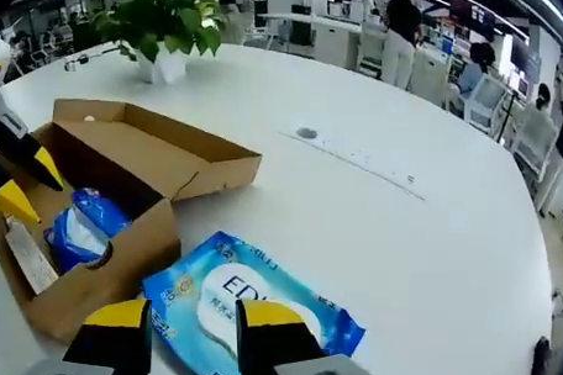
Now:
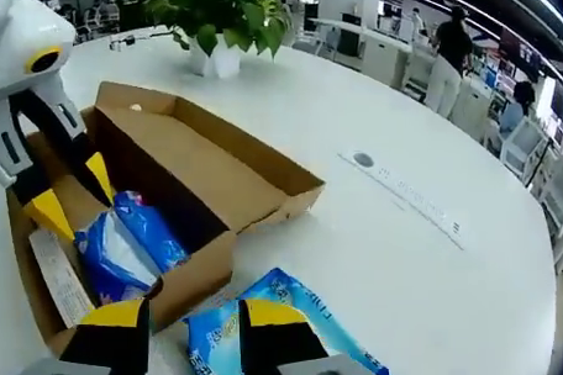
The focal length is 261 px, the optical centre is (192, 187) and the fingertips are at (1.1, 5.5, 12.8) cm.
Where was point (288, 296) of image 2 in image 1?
[234, 256]
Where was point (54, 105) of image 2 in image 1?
[1, 116]
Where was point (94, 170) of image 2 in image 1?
[42, 161]
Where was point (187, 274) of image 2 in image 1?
[133, 240]
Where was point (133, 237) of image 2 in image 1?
[93, 223]
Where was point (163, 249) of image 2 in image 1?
[118, 230]
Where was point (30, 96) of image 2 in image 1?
out of view
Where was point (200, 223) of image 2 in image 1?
[143, 200]
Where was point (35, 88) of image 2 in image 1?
out of view
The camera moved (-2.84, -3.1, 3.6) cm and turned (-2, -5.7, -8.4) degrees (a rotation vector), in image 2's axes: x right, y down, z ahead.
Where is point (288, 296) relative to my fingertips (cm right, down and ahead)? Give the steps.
Match in image 1: (234, 256)
Lens distortion: too large to triangulate
Depth ≈ 19.8 cm
Right of the camera ≈ 8.2 cm
Down from the camera ≈ 9.4 cm
From the fingertips = (right, down, depth) - fingertips = (8.2, 9.4, 19.8) - (1.1, 5.5, 12.8) = (7.1, 3.9, 7.0) cm
Between the fingers? no
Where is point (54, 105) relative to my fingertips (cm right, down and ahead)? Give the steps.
Match in image 1: (1, 116)
Lens distortion: too large to triangulate
Depth ≈ 19.2 cm
Right of the camera ≈ -11.7 cm
Down from the camera ≈ -7.0 cm
From the fingertips = (right, down, depth) - fingertips = (-11.7, -7.0, 19.2) - (1.1, 5.5, 12.8) = (-12.8, -12.5, 6.4) cm
Between the fingers? no
